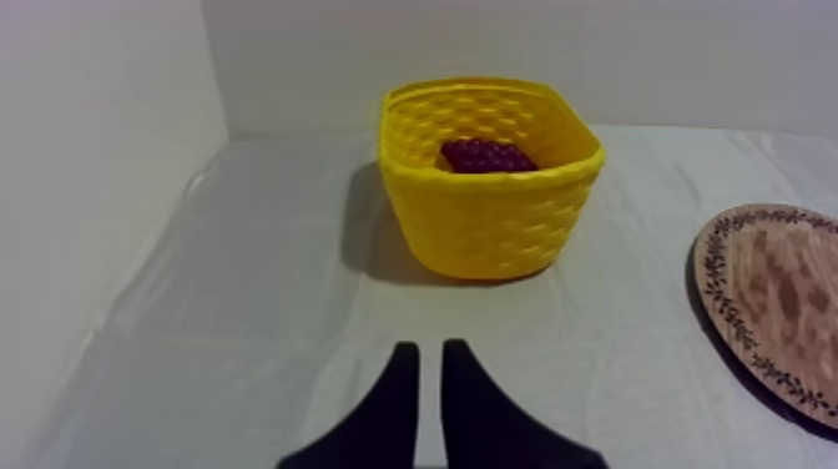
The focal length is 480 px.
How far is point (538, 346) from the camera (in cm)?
35.2
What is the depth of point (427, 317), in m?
0.388
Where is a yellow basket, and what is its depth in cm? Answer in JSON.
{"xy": [486, 223], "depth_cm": 36.2}
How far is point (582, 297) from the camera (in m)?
0.391
